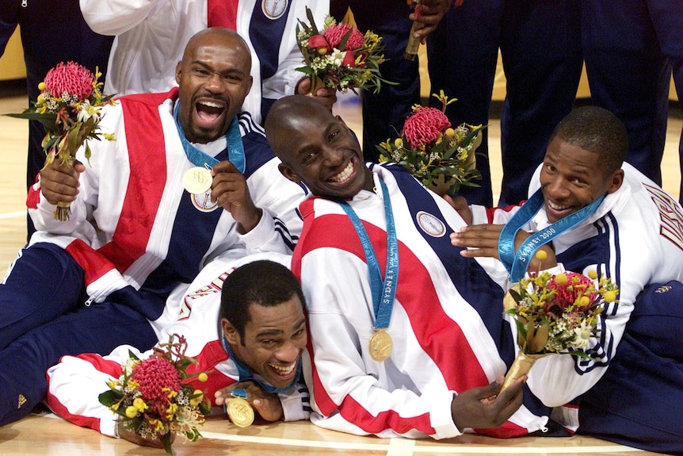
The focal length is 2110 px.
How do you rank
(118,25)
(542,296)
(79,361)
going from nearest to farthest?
(542,296), (79,361), (118,25)

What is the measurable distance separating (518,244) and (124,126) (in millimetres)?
2145

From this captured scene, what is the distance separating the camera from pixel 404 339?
7594 millimetres

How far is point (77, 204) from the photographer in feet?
29.0

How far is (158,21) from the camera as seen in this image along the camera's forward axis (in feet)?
32.6

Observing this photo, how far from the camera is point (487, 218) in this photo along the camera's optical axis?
9094mm

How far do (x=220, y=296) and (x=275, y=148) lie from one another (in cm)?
63

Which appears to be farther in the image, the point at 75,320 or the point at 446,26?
the point at 446,26

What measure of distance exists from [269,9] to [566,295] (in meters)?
3.80

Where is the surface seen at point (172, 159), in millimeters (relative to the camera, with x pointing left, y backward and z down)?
(712, -8883, -287)

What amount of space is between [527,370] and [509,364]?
0.75 metres

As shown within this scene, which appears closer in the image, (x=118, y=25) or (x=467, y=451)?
(x=467, y=451)

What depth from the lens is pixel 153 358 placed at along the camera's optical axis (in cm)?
714

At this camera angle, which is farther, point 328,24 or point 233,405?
point 328,24

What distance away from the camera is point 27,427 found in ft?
25.2

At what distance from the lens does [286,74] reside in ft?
33.3

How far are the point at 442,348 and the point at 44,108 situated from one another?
1.81 meters

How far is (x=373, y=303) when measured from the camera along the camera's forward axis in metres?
7.52

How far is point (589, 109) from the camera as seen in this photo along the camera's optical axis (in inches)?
312

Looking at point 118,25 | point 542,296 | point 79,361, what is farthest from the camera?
point 118,25

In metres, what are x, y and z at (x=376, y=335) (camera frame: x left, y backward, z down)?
(-0.12, -7.47, 0.38)

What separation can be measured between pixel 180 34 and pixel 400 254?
275 centimetres

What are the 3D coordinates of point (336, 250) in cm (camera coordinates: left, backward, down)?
(2, -748, 8)
